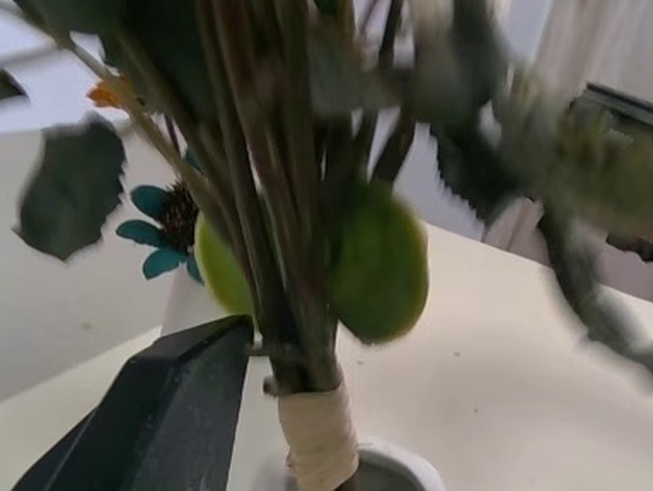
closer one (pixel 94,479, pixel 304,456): pixel 94,479
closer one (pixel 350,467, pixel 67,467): pixel 67,467
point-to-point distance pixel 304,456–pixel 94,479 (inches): 3.0
